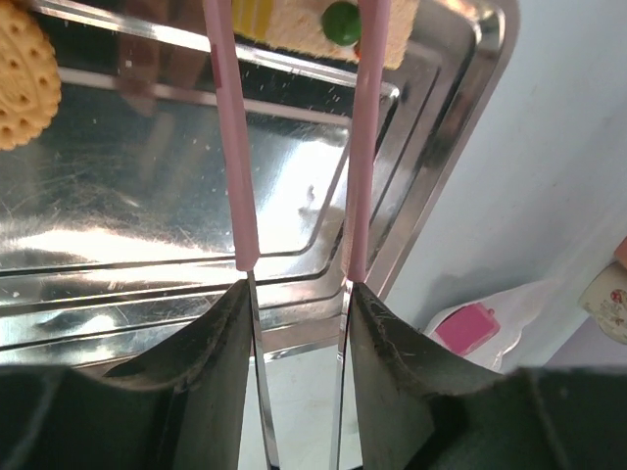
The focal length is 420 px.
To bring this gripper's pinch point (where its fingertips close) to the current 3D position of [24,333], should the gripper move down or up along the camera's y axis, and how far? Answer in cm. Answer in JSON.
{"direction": "down", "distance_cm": 2.8}

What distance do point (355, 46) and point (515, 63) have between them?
171mm

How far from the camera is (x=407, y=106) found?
242 millimetres

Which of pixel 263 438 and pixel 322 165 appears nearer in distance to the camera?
pixel 322 165

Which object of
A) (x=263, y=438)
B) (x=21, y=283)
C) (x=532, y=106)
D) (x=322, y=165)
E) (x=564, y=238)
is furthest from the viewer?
(x=564, y=238)

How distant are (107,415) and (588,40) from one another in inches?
14.73

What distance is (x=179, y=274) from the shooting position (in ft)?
0.739

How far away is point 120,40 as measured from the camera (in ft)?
0.487

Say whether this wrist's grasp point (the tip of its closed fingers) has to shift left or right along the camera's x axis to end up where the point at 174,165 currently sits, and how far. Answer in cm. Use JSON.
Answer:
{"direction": "left", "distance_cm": 5.8}

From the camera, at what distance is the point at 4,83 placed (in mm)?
127

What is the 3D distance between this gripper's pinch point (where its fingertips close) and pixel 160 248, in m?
0.095

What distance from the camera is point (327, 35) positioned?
0.477 ft

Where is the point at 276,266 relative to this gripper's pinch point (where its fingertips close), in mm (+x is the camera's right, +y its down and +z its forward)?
(-19, 2, 114)

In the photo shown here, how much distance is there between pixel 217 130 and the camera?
0.189m

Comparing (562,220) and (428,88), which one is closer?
(428,88)

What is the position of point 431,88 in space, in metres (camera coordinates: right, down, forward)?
(0.068, -0.085, 0.244)

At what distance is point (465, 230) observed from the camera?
36.6 centimetres

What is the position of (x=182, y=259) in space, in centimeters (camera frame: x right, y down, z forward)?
(-6.9, 1.3, 22.0)

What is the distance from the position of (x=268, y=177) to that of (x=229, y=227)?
3.4 centimetres

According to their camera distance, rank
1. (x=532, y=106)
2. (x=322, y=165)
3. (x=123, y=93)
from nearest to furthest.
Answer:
(x=123, y=93), (x=322, y=165), (x=532, y=106)

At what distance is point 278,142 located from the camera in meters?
0.211

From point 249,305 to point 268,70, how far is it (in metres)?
0.113

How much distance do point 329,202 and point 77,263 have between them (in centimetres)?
13.8

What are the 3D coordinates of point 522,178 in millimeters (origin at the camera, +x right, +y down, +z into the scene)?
(182, -49, 367)

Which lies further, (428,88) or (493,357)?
(493,357)

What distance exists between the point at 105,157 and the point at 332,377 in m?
0.299

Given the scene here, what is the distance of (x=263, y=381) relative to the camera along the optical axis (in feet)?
1.079
